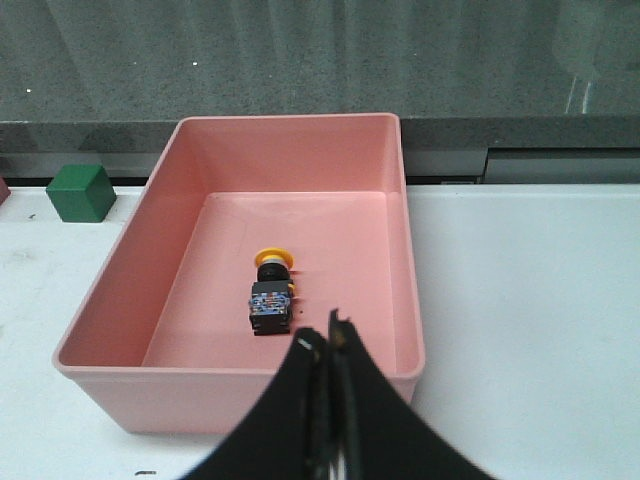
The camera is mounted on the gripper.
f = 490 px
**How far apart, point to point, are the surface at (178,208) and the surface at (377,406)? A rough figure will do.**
18 inches

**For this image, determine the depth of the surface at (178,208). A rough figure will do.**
20 inches

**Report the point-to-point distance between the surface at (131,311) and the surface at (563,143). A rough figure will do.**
18 inches

